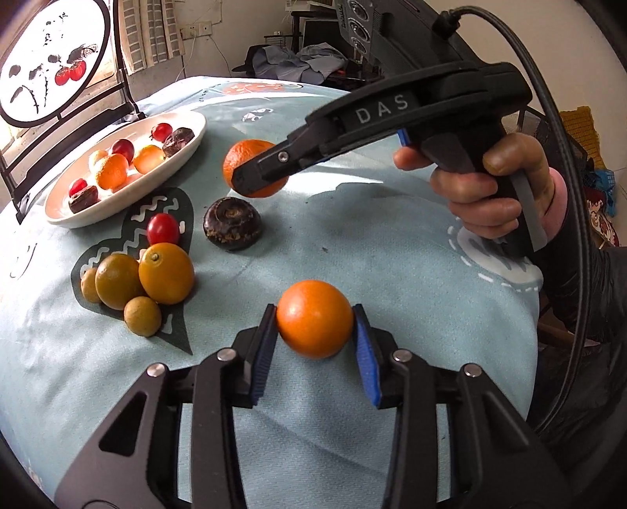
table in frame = Yes.
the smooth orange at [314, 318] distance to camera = 9.5 centimeters.
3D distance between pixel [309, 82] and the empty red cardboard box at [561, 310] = Empty red cardboard box not visible.
